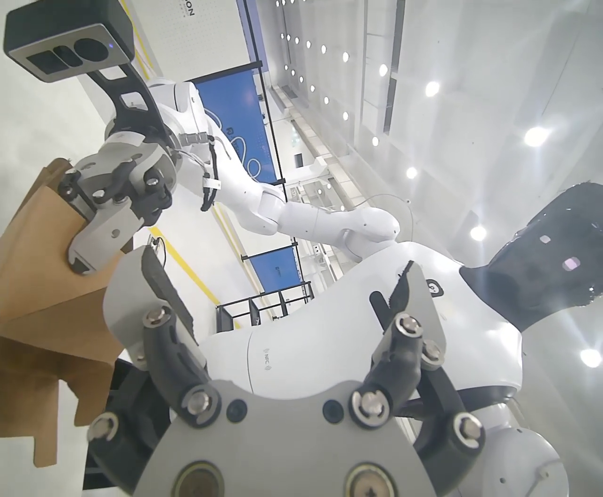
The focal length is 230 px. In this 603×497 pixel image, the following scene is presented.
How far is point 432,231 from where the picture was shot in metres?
4.531

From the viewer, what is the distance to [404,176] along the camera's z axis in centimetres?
474.3

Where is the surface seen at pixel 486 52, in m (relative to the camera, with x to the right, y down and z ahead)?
(2.698, -2.714, 2.718)

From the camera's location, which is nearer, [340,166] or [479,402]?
[479,402]

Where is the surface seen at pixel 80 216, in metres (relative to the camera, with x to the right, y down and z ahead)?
(-0.129, -0.023, 0.133)

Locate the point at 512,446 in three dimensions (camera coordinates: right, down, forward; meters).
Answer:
(0.282, 0.244, 0.245)

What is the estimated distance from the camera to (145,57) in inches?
81.22

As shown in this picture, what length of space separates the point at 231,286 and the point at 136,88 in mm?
3199

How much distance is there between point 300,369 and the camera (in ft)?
1.265

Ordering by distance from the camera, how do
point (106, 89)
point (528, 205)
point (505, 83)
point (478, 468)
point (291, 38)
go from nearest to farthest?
1. point (106, 89)
2. point (478, 468)
3. point (505, 83)
4. point (528, 205)
5. point (291, 38)

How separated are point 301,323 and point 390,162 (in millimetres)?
5502

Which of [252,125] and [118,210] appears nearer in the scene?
[118,210]

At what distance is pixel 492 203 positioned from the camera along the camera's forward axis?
339.8 centimetres

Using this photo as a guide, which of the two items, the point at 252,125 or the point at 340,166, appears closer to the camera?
the point at 252,125

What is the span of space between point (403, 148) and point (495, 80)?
182.6 centimetres

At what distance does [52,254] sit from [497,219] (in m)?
4.799

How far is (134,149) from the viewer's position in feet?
0.589

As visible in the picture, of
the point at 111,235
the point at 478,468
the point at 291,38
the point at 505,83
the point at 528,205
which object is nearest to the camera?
the point at 111,235

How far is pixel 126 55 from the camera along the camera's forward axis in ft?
0.425

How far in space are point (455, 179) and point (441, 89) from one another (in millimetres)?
1477

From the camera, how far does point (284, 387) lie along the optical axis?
38.5 cm

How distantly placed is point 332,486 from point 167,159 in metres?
0.226

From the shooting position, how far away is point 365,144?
5.474 m
